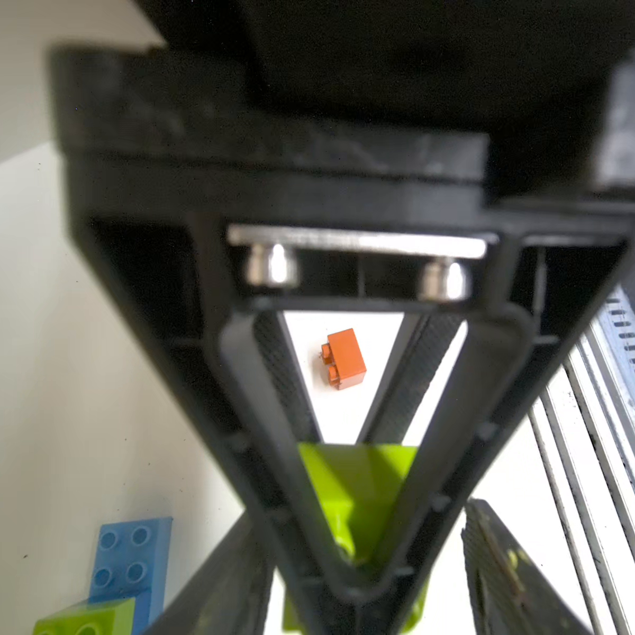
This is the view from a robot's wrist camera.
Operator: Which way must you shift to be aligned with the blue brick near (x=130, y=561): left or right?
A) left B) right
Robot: A
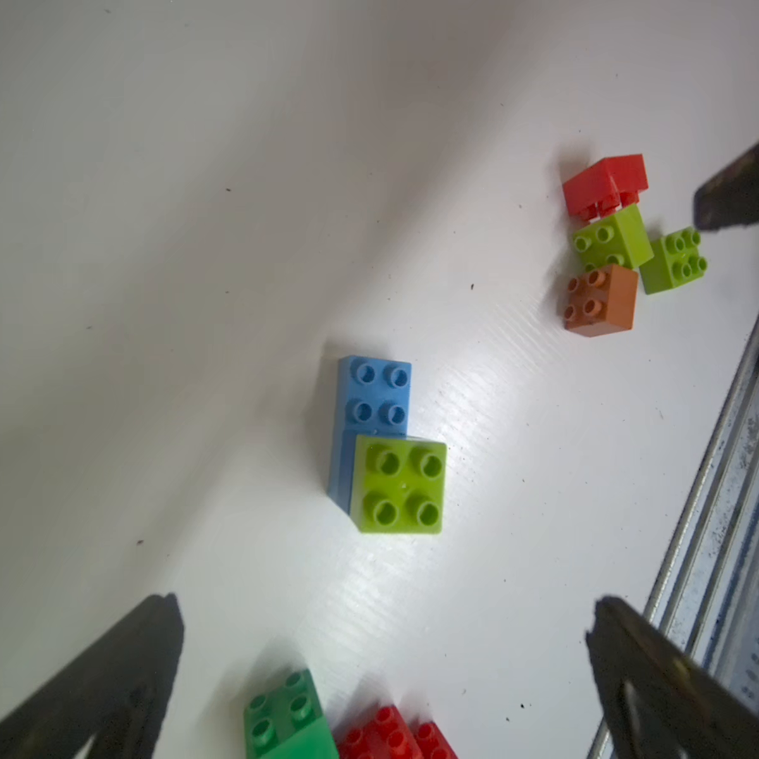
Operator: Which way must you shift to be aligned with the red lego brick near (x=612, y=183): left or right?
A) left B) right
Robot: B
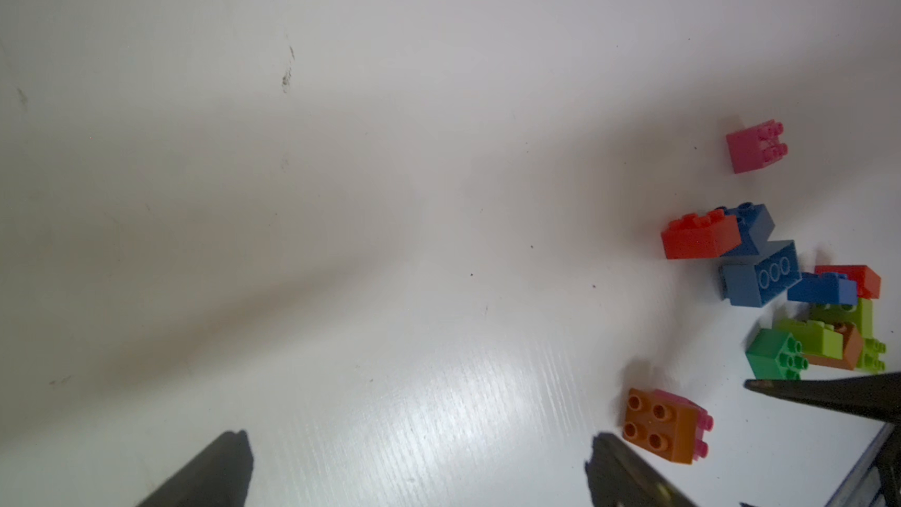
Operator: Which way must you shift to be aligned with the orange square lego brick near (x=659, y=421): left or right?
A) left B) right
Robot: B
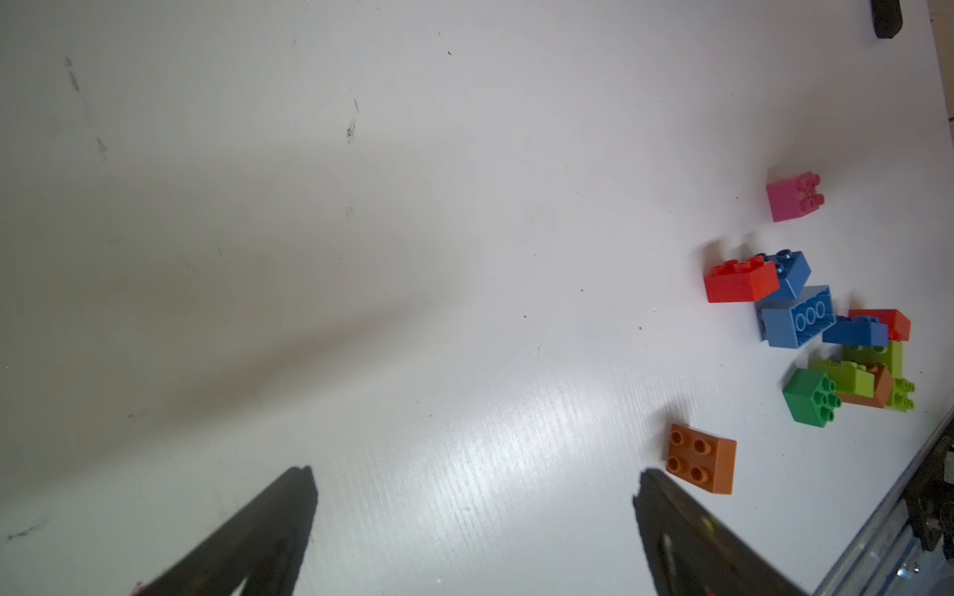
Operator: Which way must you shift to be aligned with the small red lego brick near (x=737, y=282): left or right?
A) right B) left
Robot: A
